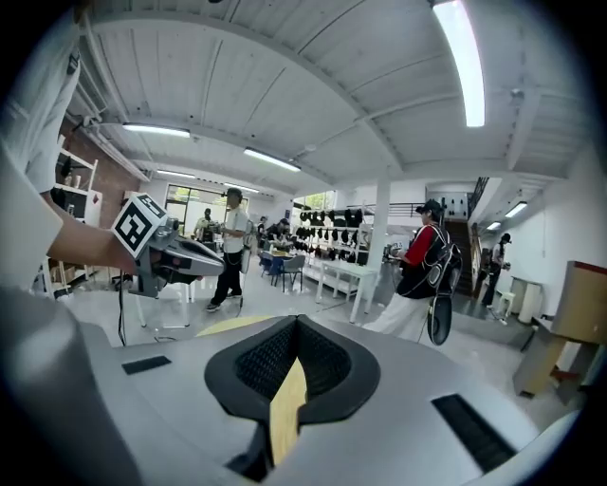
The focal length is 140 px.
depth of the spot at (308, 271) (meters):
4.1
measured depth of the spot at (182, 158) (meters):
3.0
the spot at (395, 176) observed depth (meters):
2.5
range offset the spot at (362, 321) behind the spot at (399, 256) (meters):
0.7
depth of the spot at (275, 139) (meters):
2.3
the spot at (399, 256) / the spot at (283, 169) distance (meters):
3.4
